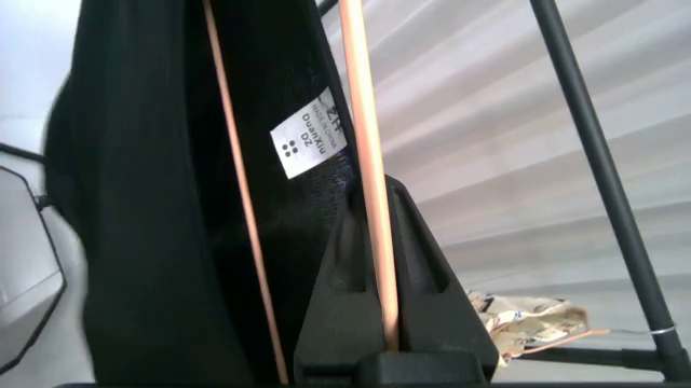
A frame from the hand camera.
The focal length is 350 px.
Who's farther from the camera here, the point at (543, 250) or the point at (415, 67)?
the point at (415, 67)
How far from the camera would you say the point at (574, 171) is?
1003 millimetres
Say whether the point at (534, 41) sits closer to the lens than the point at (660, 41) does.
no
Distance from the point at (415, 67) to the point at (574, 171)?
679 millimetres
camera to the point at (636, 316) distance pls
927 millimetres
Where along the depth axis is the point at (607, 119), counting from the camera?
895 millimetres
